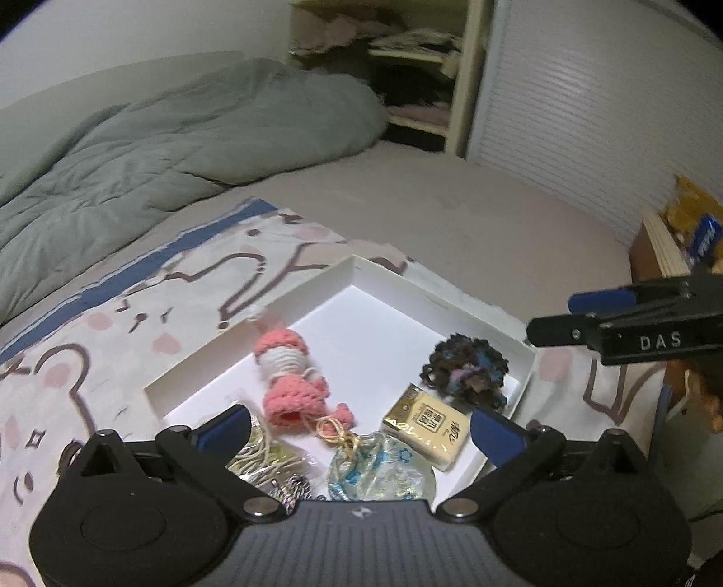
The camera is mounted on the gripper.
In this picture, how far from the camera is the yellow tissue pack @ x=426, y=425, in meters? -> 0.290 meters.
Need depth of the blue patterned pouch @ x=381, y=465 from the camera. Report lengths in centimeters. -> 26.2 centimeters.
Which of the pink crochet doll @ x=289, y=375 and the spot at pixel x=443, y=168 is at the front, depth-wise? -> The pink crochet doll @ x=289, y=375.
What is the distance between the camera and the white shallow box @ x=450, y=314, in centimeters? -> 39.2 centimeters.
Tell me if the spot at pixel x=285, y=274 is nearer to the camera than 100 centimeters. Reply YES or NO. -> YES.
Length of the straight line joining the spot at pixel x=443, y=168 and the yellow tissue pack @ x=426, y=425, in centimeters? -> 85.3 centimeters.
